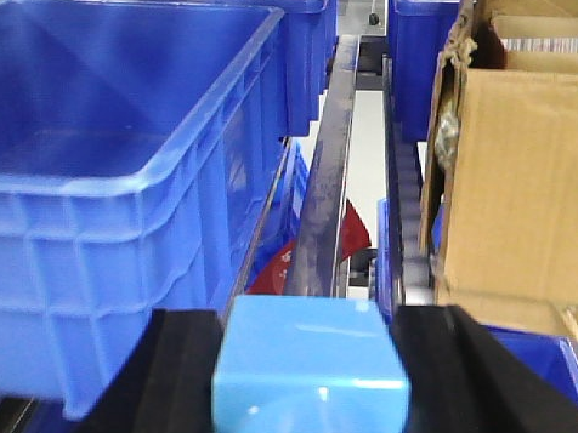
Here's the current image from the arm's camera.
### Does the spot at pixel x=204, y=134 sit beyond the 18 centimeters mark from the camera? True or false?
true

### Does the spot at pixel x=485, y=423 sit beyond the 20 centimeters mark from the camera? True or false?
false

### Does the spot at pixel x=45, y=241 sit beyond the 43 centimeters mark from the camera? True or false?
false

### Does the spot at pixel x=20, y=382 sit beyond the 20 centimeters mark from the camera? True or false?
true

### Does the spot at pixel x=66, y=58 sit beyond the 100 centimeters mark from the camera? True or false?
false

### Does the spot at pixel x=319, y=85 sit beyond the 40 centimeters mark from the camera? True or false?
true

